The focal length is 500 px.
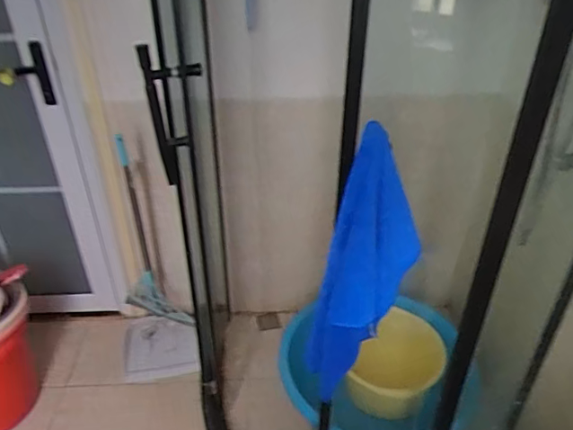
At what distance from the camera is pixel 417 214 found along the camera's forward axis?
1.811 metres

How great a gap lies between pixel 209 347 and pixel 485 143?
1203 millimetres

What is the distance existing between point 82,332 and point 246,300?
2.141ft

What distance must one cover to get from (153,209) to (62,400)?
701 millimetres

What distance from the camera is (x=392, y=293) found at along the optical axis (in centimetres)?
70.6

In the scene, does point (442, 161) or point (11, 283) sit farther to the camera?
point (442, 161)

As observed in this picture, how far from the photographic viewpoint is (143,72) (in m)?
0.997

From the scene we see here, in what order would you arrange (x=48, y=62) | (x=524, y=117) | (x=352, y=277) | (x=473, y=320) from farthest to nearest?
(x=48, y=62) > (x=473, y=320) > (x=352, y=277) > (x=524, y=117)

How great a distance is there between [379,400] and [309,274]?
0.599m

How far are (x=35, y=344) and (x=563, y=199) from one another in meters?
1.789

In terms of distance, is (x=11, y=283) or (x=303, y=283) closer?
(x=11, y=283)

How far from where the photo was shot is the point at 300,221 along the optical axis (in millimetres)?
1870

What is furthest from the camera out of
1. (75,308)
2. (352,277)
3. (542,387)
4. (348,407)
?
(75,308)

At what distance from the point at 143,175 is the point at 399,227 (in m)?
1.154

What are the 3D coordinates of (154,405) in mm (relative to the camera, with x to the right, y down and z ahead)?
(-445, 638, 1692)

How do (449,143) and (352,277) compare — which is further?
(449,143)

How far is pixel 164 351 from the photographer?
184.6 cm

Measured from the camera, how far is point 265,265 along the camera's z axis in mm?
2035

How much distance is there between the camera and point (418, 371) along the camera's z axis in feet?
5.638

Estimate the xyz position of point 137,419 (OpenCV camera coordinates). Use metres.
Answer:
(-0.487, 0.669, 1.648)

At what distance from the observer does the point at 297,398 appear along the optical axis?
1457mm

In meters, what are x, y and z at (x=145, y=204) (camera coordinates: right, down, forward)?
(-0.485, -0.036, 1.738)

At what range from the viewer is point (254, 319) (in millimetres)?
2018
